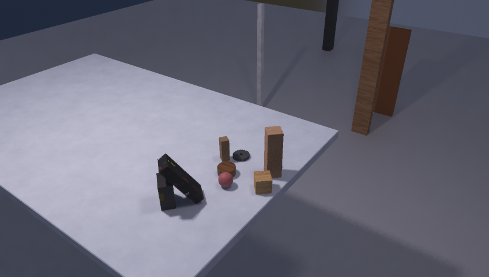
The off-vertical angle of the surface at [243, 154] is 89 degrees.
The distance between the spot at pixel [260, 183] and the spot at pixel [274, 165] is 0.078 m.
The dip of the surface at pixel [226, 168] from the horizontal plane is 0 degrees.
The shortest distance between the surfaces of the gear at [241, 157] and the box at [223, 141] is 0.012 m.
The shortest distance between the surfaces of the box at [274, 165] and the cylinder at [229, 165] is 0.079 m.
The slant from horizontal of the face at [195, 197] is 90 degrees.
